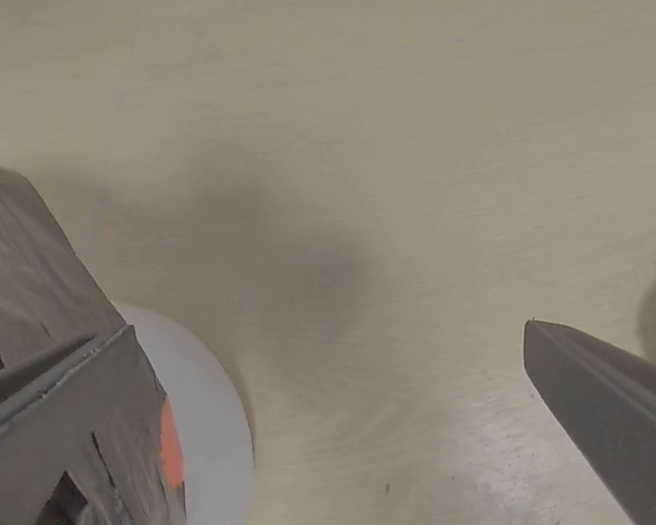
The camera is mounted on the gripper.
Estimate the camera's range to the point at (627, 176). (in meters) 0.275
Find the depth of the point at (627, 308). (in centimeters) 25.9
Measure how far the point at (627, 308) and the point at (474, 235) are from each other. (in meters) 0.119
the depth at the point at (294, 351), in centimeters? 28.4
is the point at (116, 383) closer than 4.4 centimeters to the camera No.
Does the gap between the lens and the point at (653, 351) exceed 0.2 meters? Yes.
